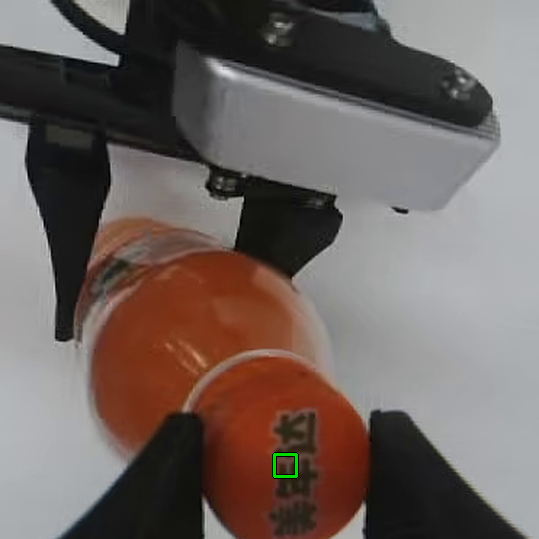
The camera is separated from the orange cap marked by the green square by 11cm.
